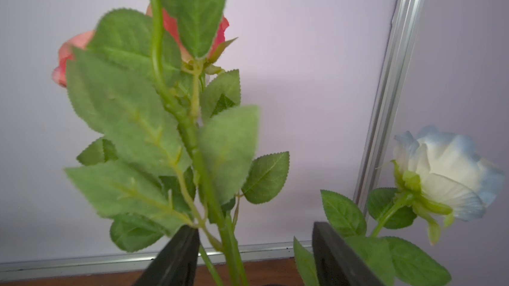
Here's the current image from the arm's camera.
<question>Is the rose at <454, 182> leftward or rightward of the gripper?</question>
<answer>Right, no doubt.</answer>
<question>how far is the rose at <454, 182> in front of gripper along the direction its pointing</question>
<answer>Roughly 6.0 centimeters ahead of the tips.</answer>
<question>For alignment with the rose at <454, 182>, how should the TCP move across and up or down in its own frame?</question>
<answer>Move 16.5 centimeters right and 2.5 centimeters down.</answer>
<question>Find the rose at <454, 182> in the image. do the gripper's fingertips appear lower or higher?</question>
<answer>The gripper's fingertips are lower in the image.</answer>
